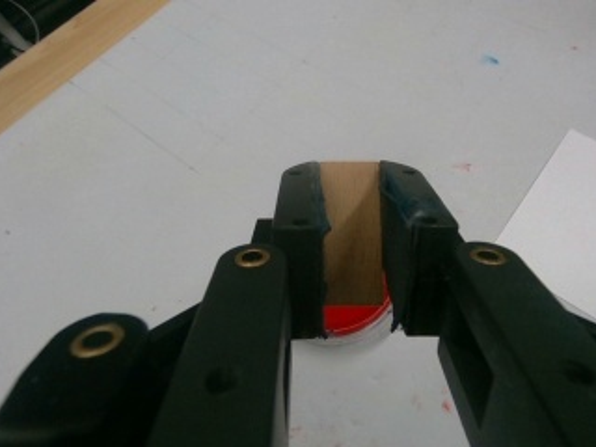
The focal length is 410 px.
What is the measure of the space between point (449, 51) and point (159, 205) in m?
0.236

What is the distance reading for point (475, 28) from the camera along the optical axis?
298 mm

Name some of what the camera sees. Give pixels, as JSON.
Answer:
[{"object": "small wooden block", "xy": [351, 233]}]

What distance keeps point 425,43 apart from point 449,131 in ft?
0.276

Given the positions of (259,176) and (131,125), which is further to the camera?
(131,125)

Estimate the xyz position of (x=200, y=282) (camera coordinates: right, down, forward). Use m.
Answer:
(-0.057, 0.035, 0.244)

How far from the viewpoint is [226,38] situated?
1.105ft

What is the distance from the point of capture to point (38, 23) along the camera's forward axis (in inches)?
54.74

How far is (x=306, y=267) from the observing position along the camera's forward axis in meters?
0.081

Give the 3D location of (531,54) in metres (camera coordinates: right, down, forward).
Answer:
(0.169, -0.122, 0.279)

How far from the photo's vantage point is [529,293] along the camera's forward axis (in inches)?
2.56

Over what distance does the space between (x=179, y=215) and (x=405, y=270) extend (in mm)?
209

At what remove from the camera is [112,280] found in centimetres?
25.5

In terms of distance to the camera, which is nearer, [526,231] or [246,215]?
[526,231]

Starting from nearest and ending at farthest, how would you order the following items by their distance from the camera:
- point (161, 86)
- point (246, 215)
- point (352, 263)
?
point (352, 263) → point (246, 215) → point (161, 86)

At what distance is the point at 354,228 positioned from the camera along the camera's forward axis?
101 mm

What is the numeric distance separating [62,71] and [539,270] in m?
0.400

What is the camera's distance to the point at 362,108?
28.2 cm
